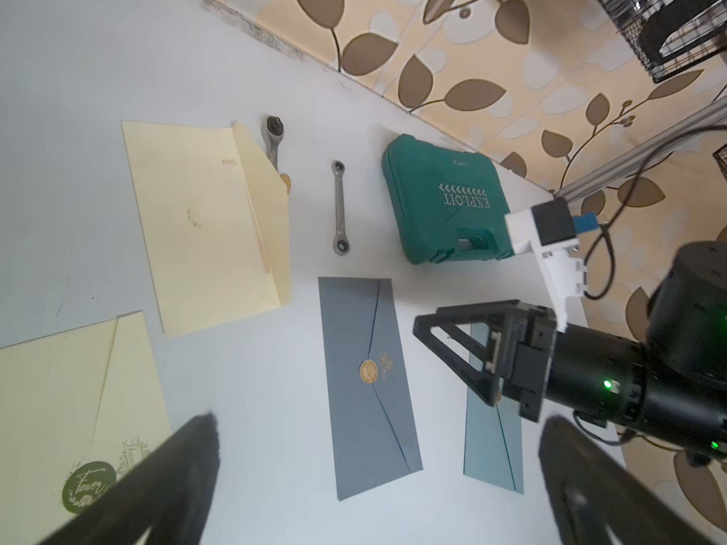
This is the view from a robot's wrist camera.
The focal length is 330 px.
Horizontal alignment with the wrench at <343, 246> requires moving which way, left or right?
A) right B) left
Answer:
B
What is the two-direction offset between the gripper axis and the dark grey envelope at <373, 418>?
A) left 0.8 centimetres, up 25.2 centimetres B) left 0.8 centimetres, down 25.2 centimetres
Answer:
B
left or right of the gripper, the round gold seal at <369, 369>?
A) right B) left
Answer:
B
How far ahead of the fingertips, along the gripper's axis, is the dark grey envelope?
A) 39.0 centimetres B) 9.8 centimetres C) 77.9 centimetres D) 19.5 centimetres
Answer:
D
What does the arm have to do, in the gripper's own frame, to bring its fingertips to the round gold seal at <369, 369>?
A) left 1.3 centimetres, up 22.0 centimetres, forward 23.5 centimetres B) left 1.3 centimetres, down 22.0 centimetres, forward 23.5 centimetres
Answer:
B
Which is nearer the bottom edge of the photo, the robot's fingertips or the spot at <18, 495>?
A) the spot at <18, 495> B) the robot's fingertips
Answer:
A
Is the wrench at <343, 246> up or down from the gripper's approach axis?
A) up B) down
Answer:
B
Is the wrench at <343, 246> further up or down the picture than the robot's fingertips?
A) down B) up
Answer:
B
